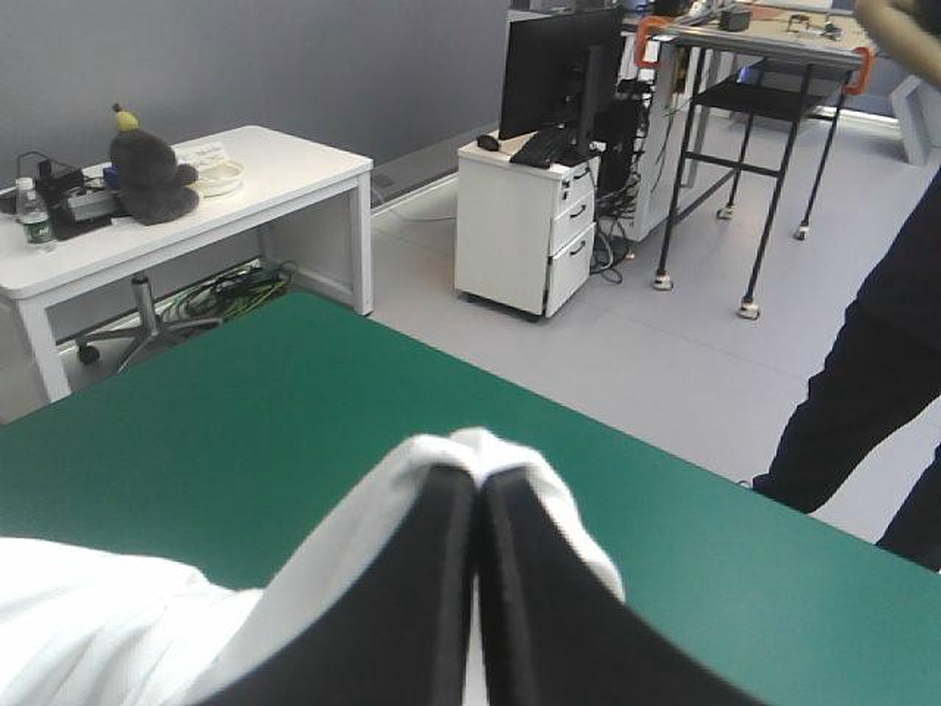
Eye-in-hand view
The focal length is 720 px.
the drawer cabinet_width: 0.5 m
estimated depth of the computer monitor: 2.5 m
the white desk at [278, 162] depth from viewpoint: 2.3 m
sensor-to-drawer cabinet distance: 2.5 m
